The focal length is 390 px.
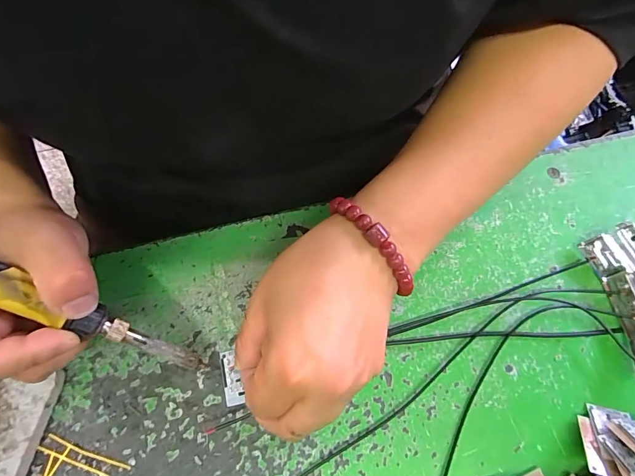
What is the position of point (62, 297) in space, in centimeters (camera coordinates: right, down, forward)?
(-11.5, 2.7, 17.6)

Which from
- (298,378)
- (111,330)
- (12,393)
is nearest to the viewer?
(298,378)

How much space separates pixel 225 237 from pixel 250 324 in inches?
3.20

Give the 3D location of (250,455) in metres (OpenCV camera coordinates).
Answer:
(-0.038, 0.126, 0.218)

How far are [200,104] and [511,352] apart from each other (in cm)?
23.3

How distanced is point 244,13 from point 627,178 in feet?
0.993

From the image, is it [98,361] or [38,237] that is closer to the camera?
[38,237]

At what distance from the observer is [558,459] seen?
215 mm

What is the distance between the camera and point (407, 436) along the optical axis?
220 millimetres

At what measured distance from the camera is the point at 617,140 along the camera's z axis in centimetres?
30.4

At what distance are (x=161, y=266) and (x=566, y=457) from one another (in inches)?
10.85

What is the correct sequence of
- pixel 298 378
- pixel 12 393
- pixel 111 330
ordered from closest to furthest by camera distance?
pixel 298 378 < pixel 111 330 < pixel 12 393

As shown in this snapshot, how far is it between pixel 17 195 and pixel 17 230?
3.8 cm

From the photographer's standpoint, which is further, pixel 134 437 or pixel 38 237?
pixel 134 437

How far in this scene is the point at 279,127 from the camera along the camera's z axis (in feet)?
0.721

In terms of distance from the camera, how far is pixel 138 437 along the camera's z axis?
22.2 cm

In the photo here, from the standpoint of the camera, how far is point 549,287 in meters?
0.257

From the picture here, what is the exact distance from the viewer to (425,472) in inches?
8.39

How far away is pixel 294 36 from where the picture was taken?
150mm

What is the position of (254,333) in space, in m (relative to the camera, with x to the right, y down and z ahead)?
(-0.035, 0.053, 0.211)

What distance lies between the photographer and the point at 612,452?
202 mm

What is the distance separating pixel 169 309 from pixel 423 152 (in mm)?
183
